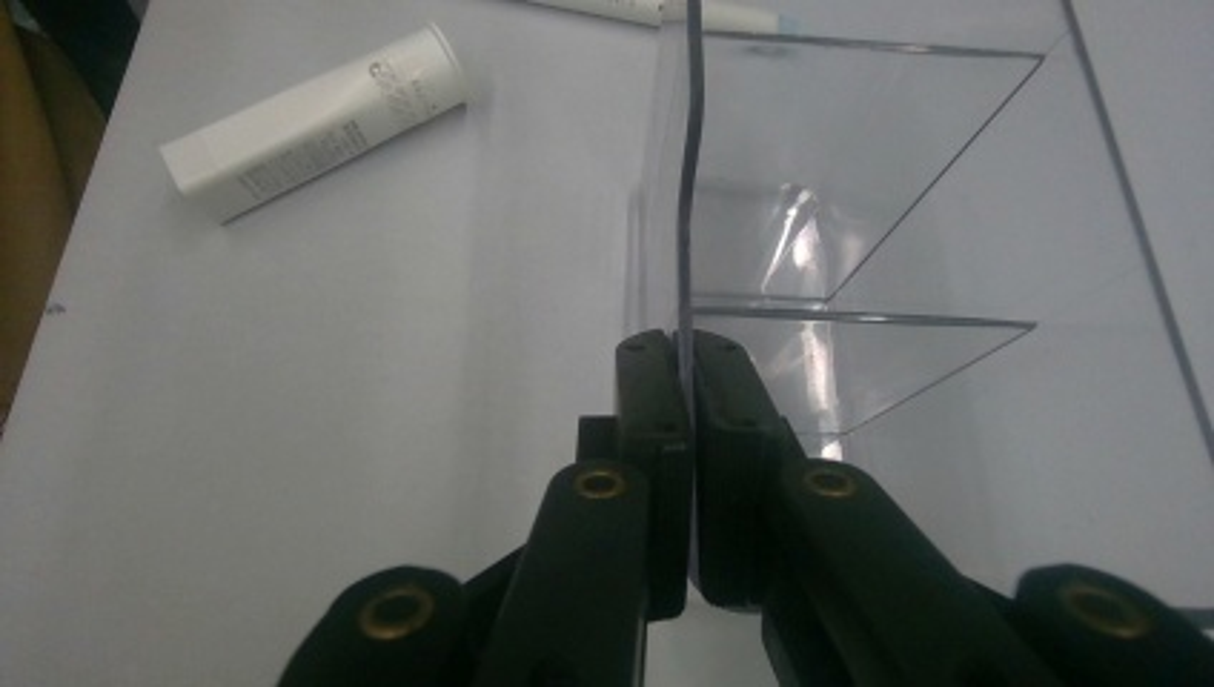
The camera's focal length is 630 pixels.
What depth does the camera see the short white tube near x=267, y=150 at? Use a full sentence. Seen from the camera, the short white tube near x=267, y=150 lies at a depth of 7 inches.
